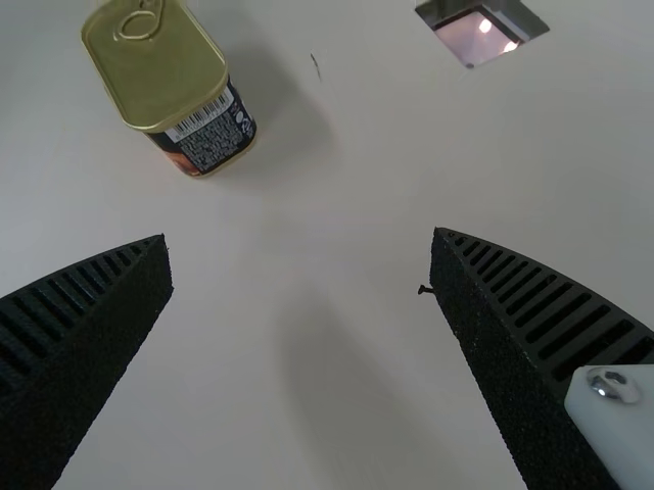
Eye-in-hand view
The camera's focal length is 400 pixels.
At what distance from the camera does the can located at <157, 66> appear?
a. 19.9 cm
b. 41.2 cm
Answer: a
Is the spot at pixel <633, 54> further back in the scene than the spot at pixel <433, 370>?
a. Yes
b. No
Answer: a
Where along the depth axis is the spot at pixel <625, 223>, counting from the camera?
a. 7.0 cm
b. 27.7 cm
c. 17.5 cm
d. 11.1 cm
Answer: c
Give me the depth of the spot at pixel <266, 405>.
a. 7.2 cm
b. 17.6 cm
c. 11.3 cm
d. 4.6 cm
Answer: b
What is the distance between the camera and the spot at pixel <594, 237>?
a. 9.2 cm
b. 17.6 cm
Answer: b
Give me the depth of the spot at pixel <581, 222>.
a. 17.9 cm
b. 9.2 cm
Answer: a
